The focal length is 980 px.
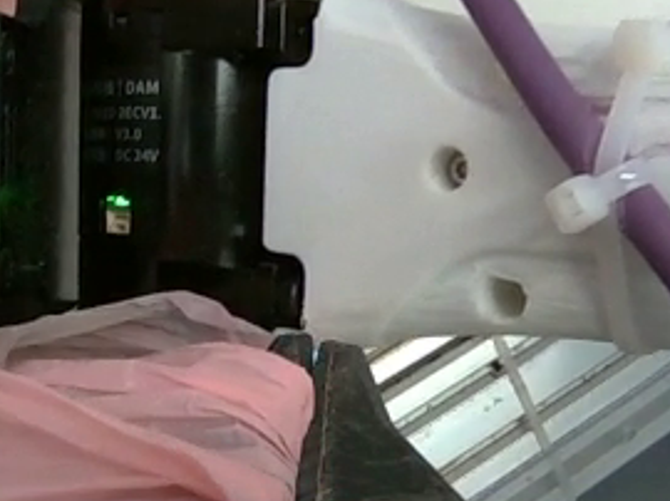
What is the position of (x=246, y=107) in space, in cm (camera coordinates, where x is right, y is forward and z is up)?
(-1.6, 17.4, 2.5)

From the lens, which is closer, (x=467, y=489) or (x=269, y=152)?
(x=269, y=152)

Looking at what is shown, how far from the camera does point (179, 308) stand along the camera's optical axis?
0.184 m

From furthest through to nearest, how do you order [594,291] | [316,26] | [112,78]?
1. [112,78]
2. [316,26]
3. [594,291]

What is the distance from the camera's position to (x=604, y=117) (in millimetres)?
135

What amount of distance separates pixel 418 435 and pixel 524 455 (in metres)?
0.054

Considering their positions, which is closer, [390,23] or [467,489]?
[390,23]

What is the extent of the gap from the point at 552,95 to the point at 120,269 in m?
0.093

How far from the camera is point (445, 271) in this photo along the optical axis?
0.502ft

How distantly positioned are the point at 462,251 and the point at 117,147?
73 millimetres

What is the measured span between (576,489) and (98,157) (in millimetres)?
323

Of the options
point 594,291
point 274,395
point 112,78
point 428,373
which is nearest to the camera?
point 274,395

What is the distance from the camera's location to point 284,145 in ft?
0.548

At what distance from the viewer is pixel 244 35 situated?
0.547ft

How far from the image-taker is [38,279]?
0.182 m

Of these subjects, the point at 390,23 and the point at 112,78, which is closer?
the point at 390,23

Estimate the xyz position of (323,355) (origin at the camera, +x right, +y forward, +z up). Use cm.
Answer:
(-0.2, 13.7, -1.5)

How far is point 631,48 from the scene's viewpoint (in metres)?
0.134

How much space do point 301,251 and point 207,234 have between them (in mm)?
19

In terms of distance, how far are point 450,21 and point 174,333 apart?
0.266 feet

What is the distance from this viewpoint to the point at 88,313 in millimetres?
189

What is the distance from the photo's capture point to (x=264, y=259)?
17.4 centimetres

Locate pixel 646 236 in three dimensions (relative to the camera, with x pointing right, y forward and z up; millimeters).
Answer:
(40, 126, 2)
